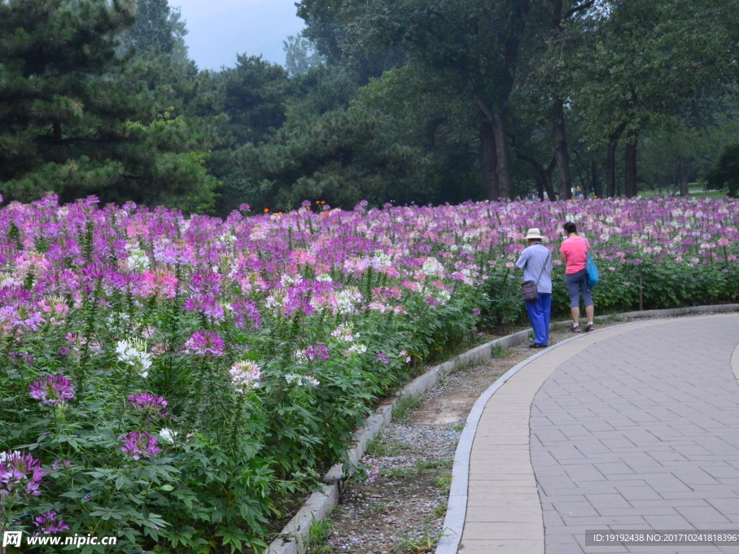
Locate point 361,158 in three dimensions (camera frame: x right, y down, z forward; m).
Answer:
(-0.38, -5.81, 35.47)

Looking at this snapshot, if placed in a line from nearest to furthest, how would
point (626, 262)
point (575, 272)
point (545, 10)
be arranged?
point (575, 272)
point (626, 262)
point (545, 10)

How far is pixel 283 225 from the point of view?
11033 millimetres

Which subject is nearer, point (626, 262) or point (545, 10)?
point (626, 262)

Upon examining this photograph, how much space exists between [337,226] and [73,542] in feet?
29.4

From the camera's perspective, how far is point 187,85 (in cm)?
4148

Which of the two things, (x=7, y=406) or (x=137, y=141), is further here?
(x=137, y=141)

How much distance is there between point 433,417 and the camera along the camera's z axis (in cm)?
748

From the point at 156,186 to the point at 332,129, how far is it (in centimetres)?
1605

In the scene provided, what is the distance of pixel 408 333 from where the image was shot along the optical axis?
842 cm

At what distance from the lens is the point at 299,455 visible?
201 inches

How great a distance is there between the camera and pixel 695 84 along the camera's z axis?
28.1 metres

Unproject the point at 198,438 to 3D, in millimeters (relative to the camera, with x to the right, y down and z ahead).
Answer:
(-928, 877, 3935)

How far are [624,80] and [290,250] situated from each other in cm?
2386

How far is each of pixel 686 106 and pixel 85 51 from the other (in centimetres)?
2445

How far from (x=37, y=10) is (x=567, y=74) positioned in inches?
878

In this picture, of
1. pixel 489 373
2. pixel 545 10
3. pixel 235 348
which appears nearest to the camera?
pixel 235 348

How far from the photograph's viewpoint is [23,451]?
3.38 meters

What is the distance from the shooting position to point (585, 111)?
30.4 m

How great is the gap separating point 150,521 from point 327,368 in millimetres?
2350

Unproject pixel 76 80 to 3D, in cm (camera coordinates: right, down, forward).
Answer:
(-738, -496, 1817)

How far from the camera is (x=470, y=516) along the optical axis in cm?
464

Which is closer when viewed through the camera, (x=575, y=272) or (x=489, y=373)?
(x=489, y=373)
